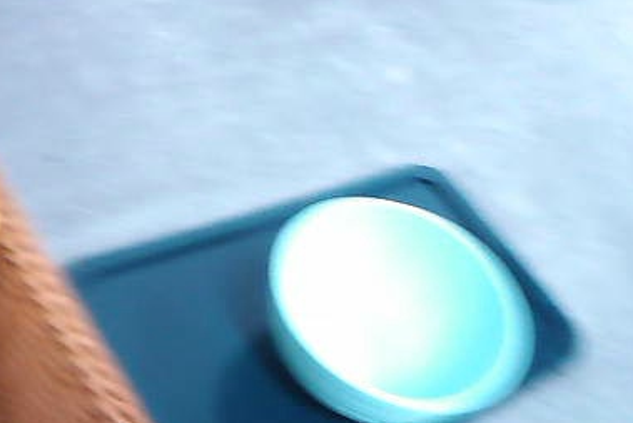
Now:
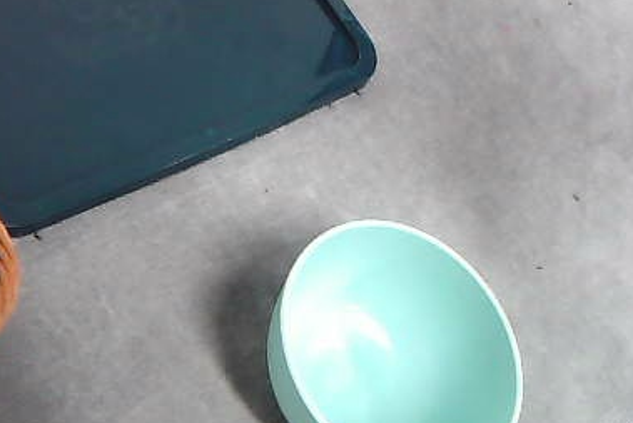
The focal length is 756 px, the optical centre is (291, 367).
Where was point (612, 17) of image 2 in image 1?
out of view
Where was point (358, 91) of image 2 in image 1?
[560, 372]
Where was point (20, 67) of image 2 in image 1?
[245, 377]
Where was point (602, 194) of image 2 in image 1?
out of view
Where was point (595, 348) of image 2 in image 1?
out of view
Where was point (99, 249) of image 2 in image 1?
out of view
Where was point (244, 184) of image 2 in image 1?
out of view
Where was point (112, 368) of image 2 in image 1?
out of view
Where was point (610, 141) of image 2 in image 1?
out of view
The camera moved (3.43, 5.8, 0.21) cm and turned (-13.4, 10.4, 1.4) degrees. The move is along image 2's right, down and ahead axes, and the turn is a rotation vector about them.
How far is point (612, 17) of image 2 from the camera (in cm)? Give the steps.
Same point in image 1: out of view, so can't triangulate
Depth ≈ 59.5 cm
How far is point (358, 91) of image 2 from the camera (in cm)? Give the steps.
Same point in image 1: (560, 372)
Lens distortion: small
Corrected for the turn = (560, 372) rotated by (13.4, -10.4, -1.4) degrees = (416, 191)
Disparity in y = 191 - 91 = 100 px
Pixels from centre = 191 - 367 = -176 px
Depth = (focal length * move down - pixels from centre * move ahead) / disparity = (756 * 5.8 - (-176) * 0.21) / 100 = (4384.8 - (-36.96)) / 100 = 4421.76 / 100 = 44.2 cm
